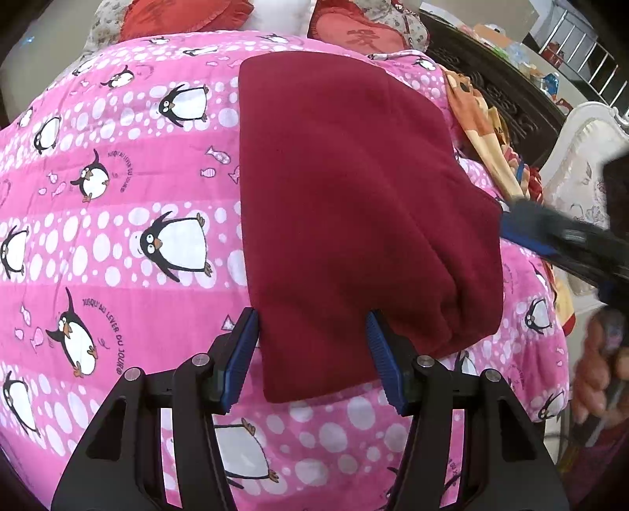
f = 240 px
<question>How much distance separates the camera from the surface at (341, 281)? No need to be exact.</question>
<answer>about 122 millimetres</answer>
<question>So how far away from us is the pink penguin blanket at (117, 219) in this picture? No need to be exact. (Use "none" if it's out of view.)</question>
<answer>about 141 millimetres</answer>
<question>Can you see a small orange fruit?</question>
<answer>no</answer>
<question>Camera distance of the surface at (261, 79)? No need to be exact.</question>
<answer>about 152 millimetres</answer>
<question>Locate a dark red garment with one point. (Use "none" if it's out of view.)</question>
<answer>(346, 204)</answer>
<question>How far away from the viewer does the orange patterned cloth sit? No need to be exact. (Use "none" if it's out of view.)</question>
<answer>about 330 millimetres</answer>
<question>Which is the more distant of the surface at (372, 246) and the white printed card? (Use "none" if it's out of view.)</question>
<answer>none</answer>
